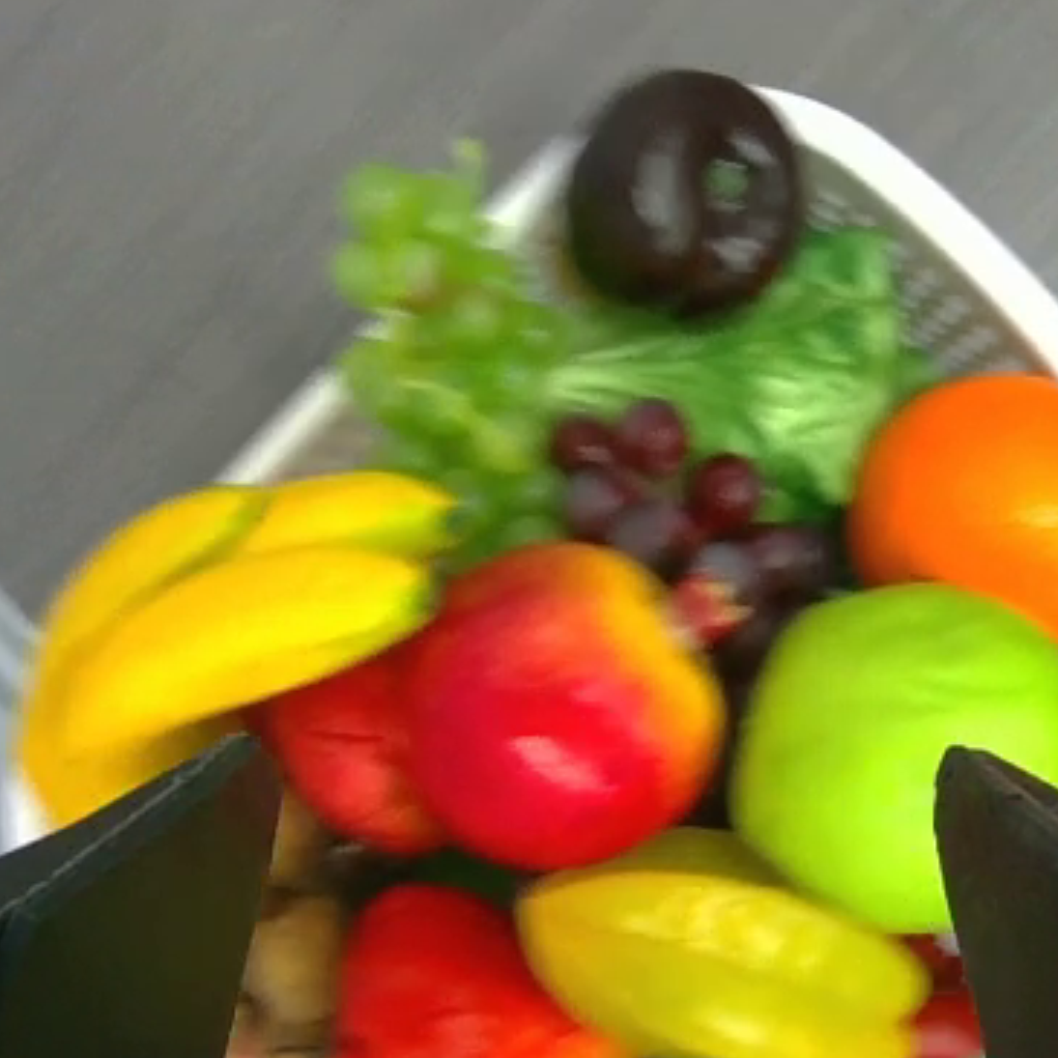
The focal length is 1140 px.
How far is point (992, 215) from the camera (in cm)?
38.5
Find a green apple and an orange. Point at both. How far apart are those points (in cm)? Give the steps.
Green apple: pixel (894, 676), depth ≈ 23.7 cm
Orange: pixel (1001, 491), depth ≈ 27.6 cm
Offset in the image plane ≈ 5.6 cm
Depth offset = 27.6 - 23.7 = 3.9 cm
Distance = sqrt(offset in the image plane^2 + depth offset^2) = sqrt(5.6^2 + 3.9^2) = 6.8 cm
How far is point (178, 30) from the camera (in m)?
0.406
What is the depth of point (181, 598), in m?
0.274
